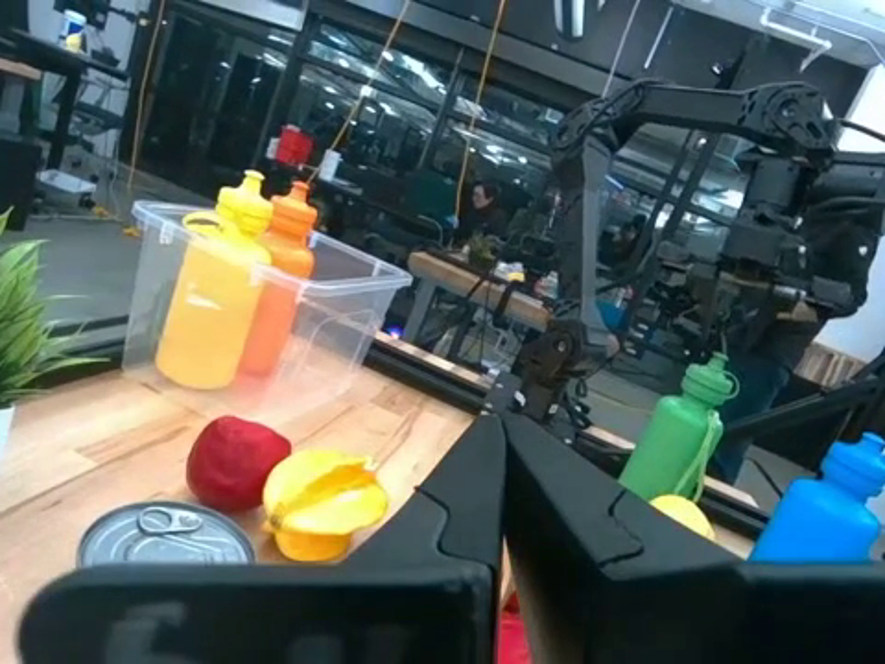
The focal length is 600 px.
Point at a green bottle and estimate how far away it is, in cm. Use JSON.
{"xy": [683, 434], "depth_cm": 61.3}
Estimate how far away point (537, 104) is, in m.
4.591
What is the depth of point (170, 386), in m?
0.522
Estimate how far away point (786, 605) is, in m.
0.035
